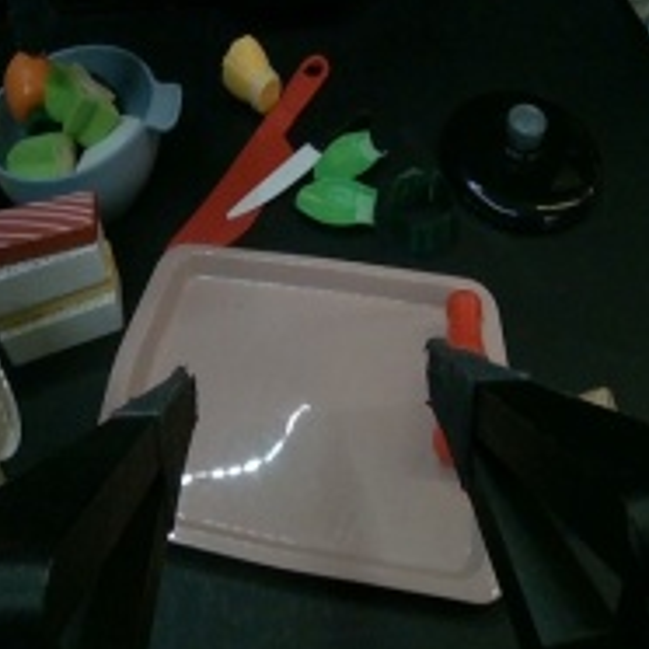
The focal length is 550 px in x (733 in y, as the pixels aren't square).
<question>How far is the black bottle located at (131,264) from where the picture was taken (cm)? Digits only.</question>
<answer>not visible</answer>
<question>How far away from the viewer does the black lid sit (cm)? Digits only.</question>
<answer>38.8</answer>
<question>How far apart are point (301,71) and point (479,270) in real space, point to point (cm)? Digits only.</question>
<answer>20.5</answer>
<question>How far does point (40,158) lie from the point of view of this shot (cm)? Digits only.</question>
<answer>34.2</answer>
